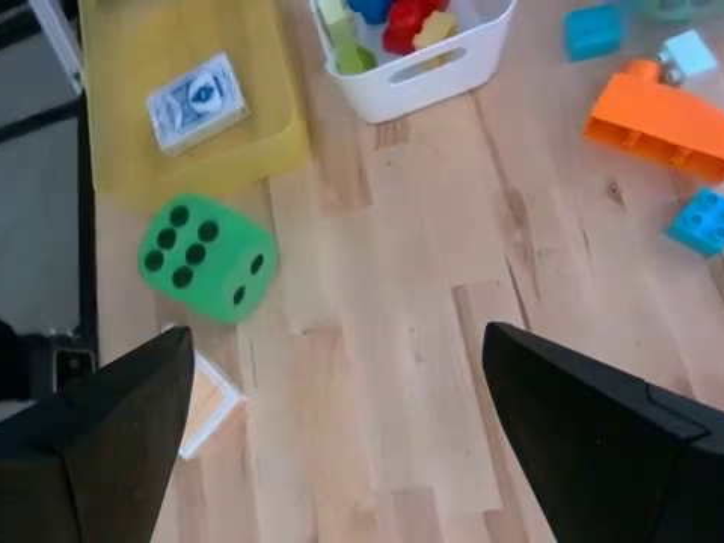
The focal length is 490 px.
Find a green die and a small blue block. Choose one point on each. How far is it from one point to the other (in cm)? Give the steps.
Green die: at (207, 251), depth ≈ 35.2 cm
Small blue block: at (709, 223), depth ≈ 31.1 cm
Difference across the image ≈ 32.9 cm
Depth difference = 35.2 − 31.1 = 4.1 cm
Straight-line distance = √(difference across the image² + depth difference²) = √(32.9² + 4.1²) = 33.2 cm
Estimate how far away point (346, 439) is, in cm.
36.8
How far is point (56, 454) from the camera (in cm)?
5.7
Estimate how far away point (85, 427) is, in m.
0.063
